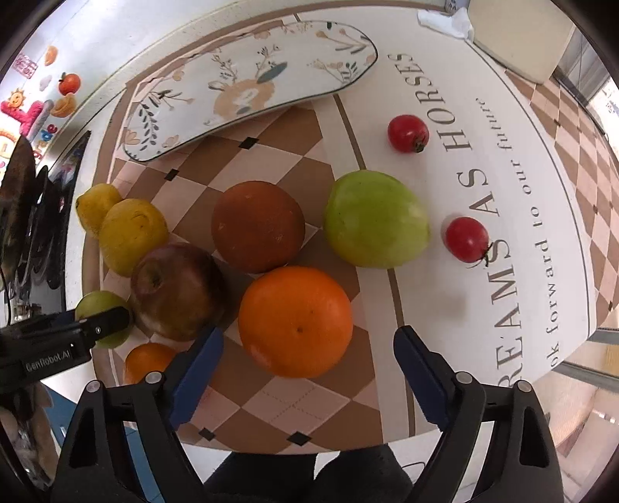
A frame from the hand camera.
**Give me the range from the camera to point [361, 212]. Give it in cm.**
11.1 centimetres

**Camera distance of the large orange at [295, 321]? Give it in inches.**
4.4 inches

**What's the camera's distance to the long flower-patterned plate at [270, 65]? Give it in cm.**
18.4 centimetres

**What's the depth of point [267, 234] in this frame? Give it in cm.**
11.9 centimetres

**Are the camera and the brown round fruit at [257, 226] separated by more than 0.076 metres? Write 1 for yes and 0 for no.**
1

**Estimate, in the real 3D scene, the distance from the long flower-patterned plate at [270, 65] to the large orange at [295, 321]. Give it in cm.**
24.7 centimetres

